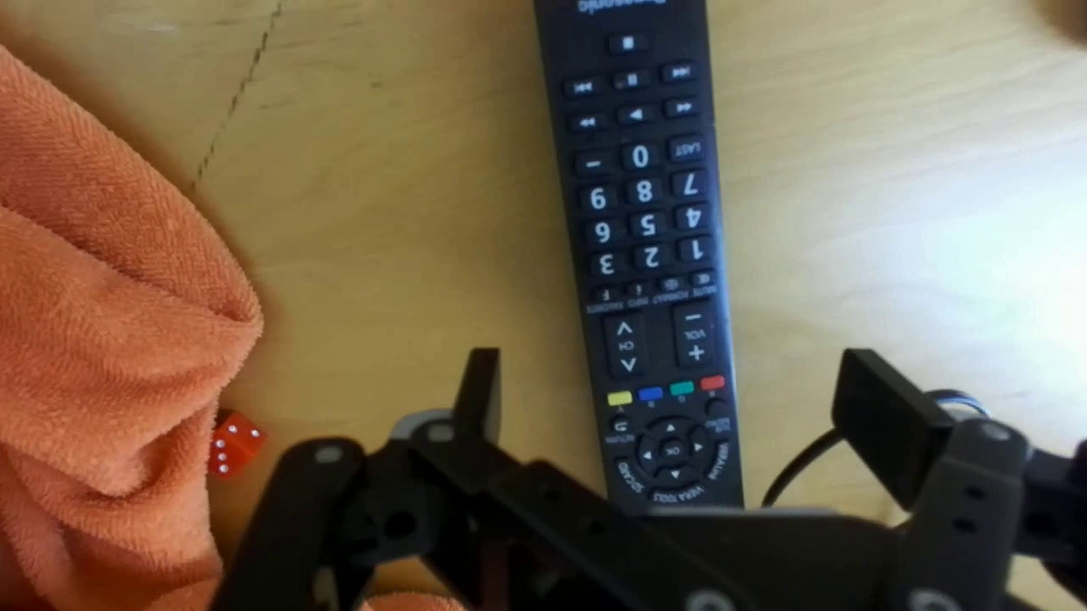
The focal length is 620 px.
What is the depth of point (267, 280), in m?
0.221
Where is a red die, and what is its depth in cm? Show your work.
Position in the image: (234, 444)
Opposite edges: (214, 432), (247, 462)
Size in the image = √((247 − 214)² + (462 − 432)²) = 45 px
Physical size ≈ 1.6 cm
Depth = focal length × physical size / size in the image = 620 × 1.6 / 45 = 22.0 cm
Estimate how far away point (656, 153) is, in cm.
18.8
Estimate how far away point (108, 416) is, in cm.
18.6
